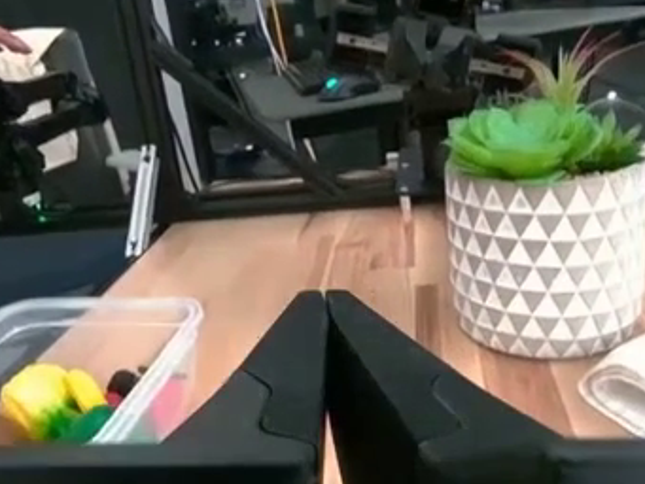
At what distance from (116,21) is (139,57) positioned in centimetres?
5.3

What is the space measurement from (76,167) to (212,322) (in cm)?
139.3

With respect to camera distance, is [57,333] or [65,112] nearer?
[57,333]

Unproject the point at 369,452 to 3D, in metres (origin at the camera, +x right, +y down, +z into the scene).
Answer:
(0.006, 0.026, 0.077)

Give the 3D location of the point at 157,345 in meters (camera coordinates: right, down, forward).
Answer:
(-0.118, 0.073, 0.435)

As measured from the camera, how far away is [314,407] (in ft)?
0.222

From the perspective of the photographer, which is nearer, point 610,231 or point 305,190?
point 610,231

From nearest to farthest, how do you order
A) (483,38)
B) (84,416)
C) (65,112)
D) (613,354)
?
(84,416) < (613,354) < (483,38) < (65,112)

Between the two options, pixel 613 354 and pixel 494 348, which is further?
pixel 494 348

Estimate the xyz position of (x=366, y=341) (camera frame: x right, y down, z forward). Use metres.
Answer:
(0.006, 0.013, 0.086)

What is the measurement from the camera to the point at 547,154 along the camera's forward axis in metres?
0.383

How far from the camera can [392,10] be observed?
0.585 m

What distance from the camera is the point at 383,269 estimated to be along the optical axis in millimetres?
602

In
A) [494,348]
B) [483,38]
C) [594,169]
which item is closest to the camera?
[594,169]

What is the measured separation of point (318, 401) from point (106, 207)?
843 millimetres

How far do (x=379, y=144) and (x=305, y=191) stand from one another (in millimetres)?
398

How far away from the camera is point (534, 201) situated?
15.29 inches

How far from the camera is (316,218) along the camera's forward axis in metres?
0.758

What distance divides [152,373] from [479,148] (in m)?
0.247

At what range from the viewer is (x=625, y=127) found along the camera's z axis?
1.389 ft

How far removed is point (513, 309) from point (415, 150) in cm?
42.8

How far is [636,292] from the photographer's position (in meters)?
0.427

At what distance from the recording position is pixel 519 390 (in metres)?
0.408
